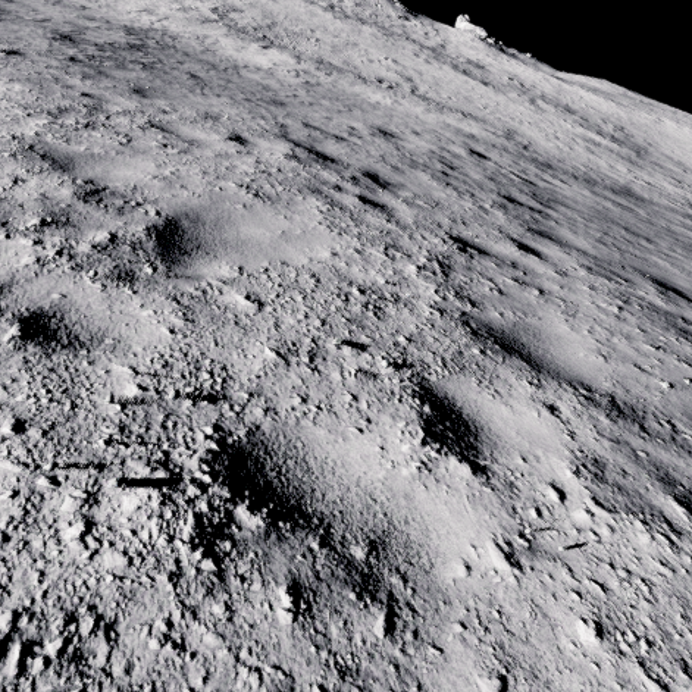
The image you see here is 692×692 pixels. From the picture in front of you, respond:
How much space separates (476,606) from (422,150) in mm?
11132

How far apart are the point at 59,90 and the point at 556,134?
76.8 ft

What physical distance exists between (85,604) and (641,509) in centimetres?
230

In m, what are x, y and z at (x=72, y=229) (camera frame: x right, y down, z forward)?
(-1.80, -0.75, 3.27)

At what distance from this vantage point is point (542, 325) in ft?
12.1

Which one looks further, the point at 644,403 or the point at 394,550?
the point at 644,403

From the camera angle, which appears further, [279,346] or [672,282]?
[672,282]

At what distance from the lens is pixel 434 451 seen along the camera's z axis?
2.17 m

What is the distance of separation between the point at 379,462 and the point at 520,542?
26.2 inches

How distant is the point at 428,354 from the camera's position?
2.92 metres

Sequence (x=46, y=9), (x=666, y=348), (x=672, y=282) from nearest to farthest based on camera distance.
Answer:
(x=666, y=348), (x=672, y=282), (x=46, y=9)

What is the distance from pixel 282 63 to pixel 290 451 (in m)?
20.7

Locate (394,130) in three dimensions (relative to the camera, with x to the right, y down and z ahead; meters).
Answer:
(1.34, -5.75, 13.35)

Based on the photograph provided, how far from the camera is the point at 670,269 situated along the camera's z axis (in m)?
7.09

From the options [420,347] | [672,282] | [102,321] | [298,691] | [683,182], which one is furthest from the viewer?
[683,182]

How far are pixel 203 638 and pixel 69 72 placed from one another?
894 centimetres

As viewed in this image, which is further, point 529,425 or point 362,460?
point 529,425

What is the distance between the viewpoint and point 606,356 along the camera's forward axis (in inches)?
137

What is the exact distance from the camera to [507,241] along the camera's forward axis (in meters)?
5.83

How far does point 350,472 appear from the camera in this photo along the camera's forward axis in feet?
6.40

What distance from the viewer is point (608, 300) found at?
187 inches

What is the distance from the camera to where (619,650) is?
4.91 ft

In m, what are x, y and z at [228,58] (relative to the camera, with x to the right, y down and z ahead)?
(-3.86, -9.43, 16.81)
